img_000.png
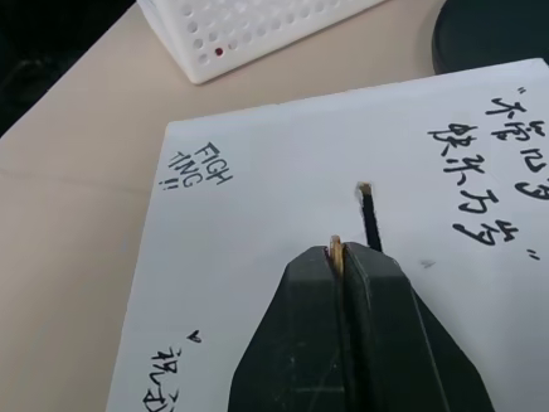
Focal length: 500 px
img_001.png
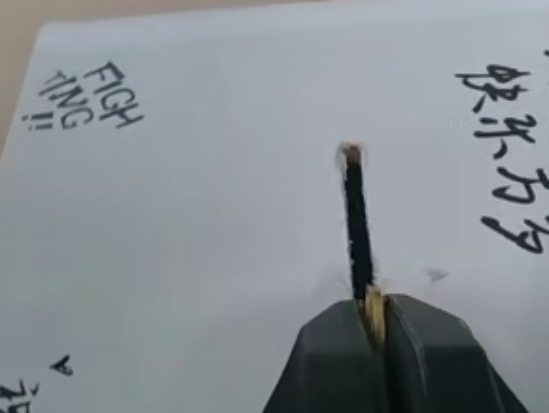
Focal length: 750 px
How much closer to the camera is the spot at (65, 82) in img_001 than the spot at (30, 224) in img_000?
21.6 cm
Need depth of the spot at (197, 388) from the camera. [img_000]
10.7 cm
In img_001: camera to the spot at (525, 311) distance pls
11.5 cm
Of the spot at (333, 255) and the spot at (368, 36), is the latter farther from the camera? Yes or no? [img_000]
yes
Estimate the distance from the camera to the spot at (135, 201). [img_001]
14.0 cm
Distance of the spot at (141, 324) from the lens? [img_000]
12.3 cm
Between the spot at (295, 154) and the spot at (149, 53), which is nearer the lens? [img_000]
the spot at (295, 154)
